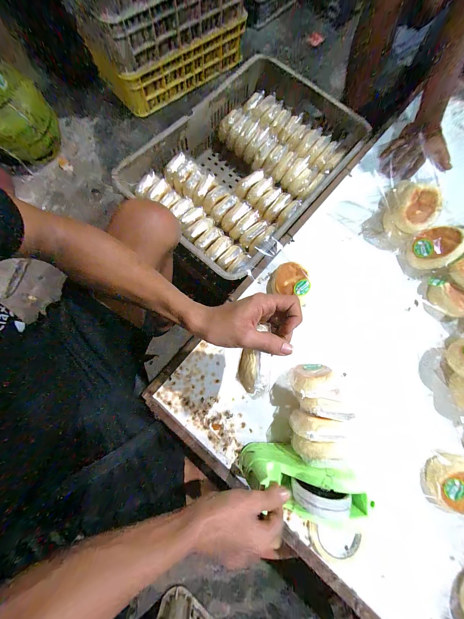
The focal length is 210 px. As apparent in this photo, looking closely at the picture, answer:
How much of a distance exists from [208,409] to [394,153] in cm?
76.9

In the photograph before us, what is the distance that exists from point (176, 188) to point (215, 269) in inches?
12.40

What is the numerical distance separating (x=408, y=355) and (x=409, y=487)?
0.257 metres

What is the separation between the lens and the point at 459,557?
37.9 centimetres

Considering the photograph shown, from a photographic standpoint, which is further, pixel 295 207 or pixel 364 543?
pixel 295 207

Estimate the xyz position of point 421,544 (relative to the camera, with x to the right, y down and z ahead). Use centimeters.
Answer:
(35.2, 43.7, 38.7)

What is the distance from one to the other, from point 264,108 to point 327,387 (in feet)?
2.618

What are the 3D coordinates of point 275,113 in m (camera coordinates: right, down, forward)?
(0.134, -0.598, 0.635)

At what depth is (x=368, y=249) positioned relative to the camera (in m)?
0.489

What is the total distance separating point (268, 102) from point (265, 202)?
31.4 centimetres

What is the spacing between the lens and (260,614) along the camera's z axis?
568mm

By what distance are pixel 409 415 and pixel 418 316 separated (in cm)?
21.4

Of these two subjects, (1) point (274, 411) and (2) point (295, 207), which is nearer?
(1) point (274, 411)

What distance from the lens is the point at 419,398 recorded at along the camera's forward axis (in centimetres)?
44.2

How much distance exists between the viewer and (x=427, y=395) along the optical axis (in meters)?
0.438

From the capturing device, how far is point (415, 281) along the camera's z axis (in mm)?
470

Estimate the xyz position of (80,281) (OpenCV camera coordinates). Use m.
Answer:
(-0.189, -0.034, 0.259)

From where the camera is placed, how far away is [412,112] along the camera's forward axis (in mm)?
563

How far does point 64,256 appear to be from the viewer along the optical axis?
25.9 cm

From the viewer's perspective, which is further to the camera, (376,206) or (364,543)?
(376,206)

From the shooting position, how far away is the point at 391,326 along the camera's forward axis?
1.551 ft
